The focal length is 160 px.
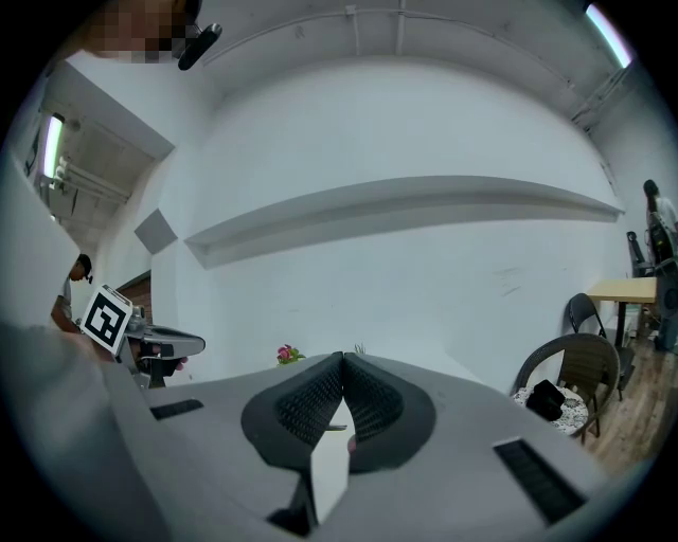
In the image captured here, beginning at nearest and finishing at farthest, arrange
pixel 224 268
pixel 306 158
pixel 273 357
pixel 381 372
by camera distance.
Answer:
pixel 381 372, pixel 306 158, pixel 273 357, pixel 224 268

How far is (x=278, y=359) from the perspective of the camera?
596 millimetres

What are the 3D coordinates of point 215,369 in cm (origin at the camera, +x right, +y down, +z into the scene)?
(-77.1, 60.4, 74.7)

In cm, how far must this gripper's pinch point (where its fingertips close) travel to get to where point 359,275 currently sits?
59.6

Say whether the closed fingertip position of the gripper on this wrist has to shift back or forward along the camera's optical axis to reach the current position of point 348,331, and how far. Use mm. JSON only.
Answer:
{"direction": "forward", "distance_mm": 569}

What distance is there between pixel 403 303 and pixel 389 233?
31.7 cm

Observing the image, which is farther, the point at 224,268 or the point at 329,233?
the point at 224,268

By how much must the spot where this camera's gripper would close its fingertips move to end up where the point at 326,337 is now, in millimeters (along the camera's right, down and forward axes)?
(-55, 238, 578)

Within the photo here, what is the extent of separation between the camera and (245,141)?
2.324 feet

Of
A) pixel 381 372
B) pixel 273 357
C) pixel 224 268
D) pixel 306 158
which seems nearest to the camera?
pixel 381 372

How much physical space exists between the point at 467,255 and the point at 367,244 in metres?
0.490

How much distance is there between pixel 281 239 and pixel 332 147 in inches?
19.50

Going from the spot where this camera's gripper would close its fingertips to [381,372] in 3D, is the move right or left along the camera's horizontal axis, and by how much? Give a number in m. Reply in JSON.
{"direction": "right", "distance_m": 0.030}

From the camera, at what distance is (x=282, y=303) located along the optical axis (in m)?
0.726

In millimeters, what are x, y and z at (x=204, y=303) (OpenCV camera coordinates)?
(-825, 190, 796)

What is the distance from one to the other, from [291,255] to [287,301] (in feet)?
0.710

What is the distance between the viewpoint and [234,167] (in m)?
0.684

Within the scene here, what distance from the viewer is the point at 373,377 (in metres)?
0.074

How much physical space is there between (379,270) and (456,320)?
0.425 metres

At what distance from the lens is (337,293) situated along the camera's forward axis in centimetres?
69.8

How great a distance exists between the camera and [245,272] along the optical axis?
77.0 cm

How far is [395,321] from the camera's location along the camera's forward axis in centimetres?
65.6

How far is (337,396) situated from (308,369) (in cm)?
3.6

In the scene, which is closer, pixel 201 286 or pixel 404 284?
pixel 404 284

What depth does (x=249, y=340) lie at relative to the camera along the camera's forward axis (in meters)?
0.733

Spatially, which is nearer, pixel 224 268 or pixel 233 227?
pixel 233 227

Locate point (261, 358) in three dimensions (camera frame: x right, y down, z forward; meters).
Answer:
(-0.407, 0.442, 0.715)
